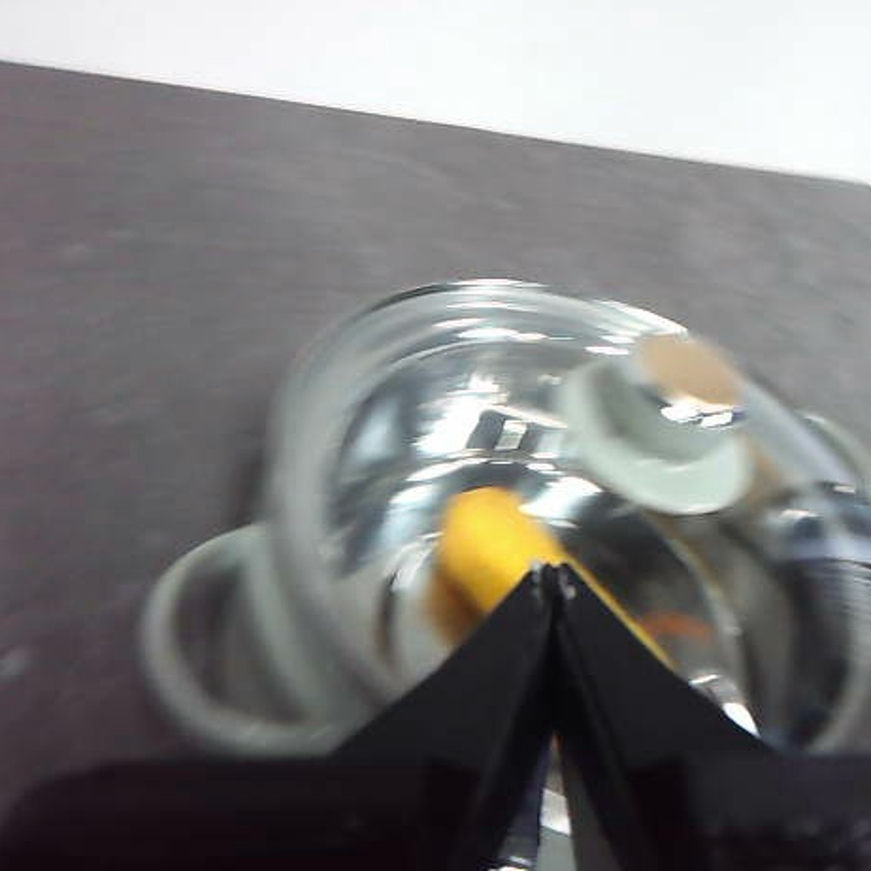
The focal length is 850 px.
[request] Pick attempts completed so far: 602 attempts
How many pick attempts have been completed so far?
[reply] So far, 602 pick attempts have been completed.
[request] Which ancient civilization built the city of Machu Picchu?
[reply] Machu Picchu was built by the Inca civilization.
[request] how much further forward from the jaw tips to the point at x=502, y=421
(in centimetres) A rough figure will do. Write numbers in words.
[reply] Twenty-five centimetres.
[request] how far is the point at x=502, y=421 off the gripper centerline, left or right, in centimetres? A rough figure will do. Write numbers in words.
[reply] Two centimetres to the left.
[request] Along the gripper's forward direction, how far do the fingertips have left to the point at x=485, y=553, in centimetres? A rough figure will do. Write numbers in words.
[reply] Fourteen centimetres.
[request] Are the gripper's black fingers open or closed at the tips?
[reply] The tips of the black fingers are closed together, or very nearly so.
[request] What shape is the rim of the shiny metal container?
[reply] Round
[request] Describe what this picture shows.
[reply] A blurry view past a black gripper shows a shiny metal pot or bowl with pale looped handles on a dark grey surface, along with a yellow object.
